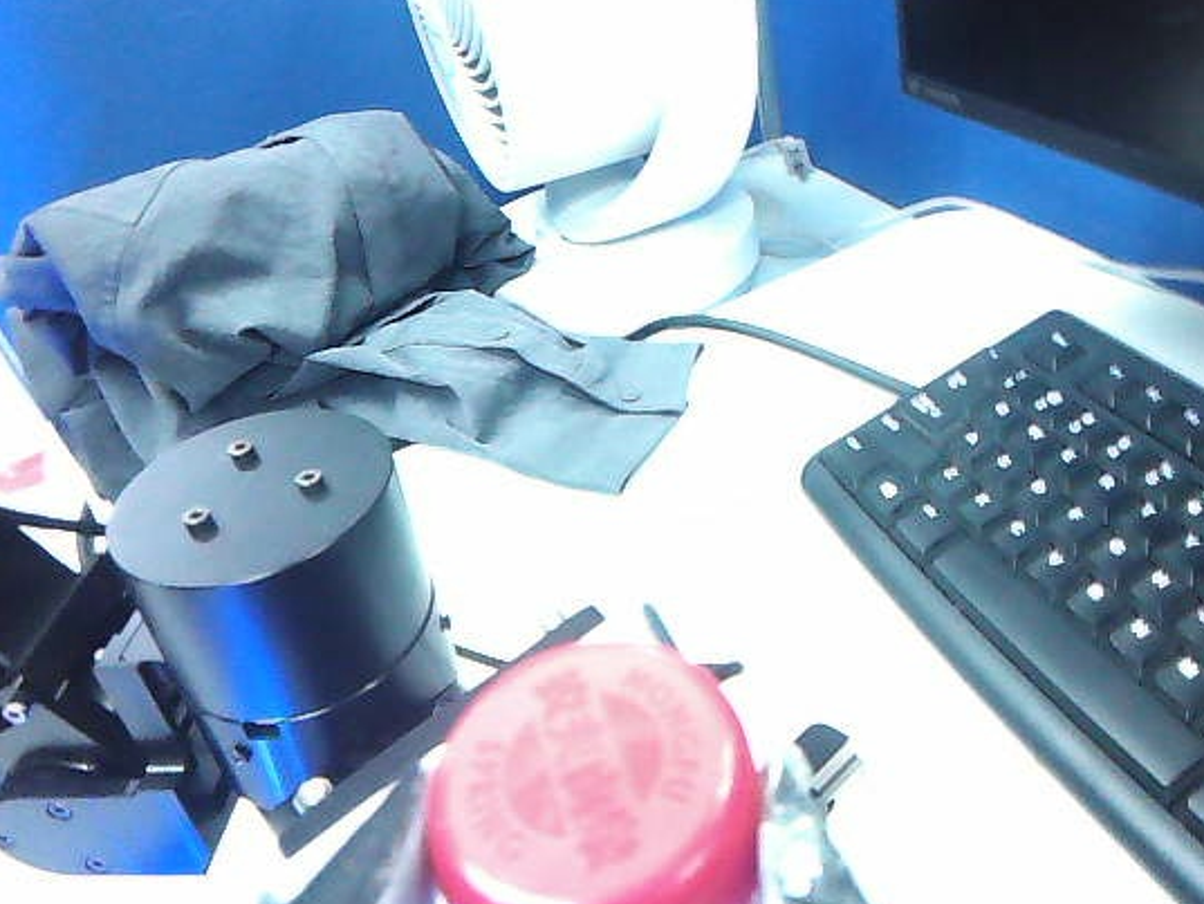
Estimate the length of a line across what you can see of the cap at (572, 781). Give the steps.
Actual size ≈ 2.9 cm
Opposite edges: (433, 781), (758, 781)
Apparent size = 758 - 433 = 325 px
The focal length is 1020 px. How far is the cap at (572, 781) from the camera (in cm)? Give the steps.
Distance from the camera = focal length · actual size / apparent size = 1020 · 2.9 / 325 = 9.1 cm
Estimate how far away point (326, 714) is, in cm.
23.9
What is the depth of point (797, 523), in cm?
43.1
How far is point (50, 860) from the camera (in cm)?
27.3
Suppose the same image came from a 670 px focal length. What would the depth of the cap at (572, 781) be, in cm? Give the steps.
Distance from the camera = focal length · actual size / apparent size = 670 · 2.9 / 325 = 6.0 cm
